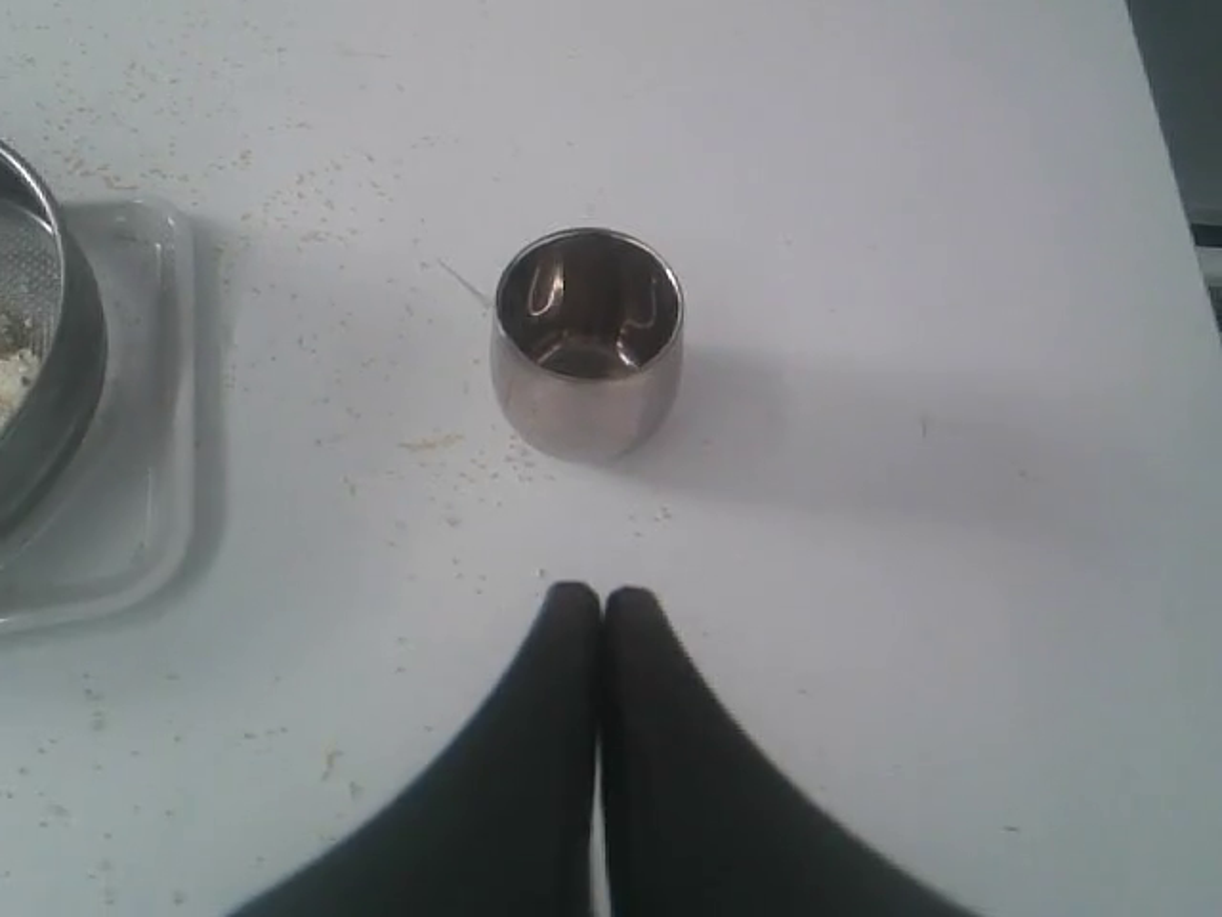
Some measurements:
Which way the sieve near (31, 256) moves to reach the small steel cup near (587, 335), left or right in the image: right.
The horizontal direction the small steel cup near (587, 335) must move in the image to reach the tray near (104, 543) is left.
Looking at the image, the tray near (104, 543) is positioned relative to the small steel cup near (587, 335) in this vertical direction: down.
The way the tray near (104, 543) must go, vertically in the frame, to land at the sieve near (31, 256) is up.
